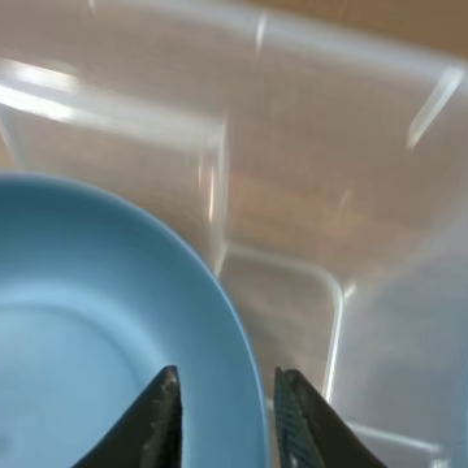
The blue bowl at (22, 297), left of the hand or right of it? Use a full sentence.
Relative to my fingers, the blue bowl at (22, 297) is on my left.
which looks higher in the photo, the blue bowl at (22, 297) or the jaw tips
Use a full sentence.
The blue bowl at (22, 297) is higher in the photo.
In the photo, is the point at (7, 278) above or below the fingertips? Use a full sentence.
In the photo, the point at (7, 278) is above the fingertips.
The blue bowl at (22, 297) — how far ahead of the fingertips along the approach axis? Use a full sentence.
Measured along the approach axis, the fingertips are short of the blue bowl at (22, 297) by 6.4 cm.
